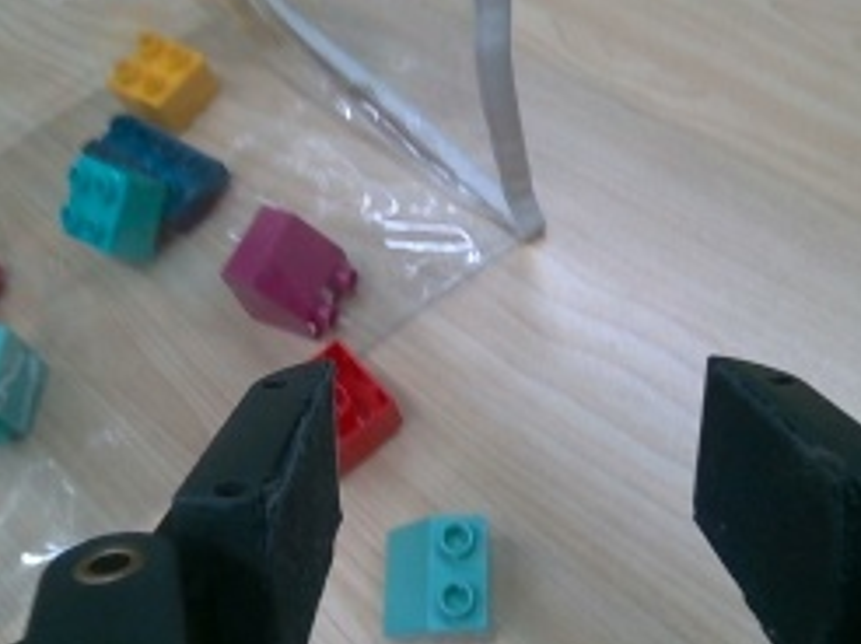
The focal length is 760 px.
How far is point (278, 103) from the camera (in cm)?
33.4
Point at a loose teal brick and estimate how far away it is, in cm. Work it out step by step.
Location: (446, 572)
Edge pixels: (435, 516), (435, 635)
Span in the image = 635 − 516 = 119 px
Physical span ≈ 3.2 cm
Distance from the camera = focal length × physical span / span in the image = 760 × 3.2 / 119 = 20.4 cm
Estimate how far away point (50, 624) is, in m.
0.061
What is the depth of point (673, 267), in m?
0.275
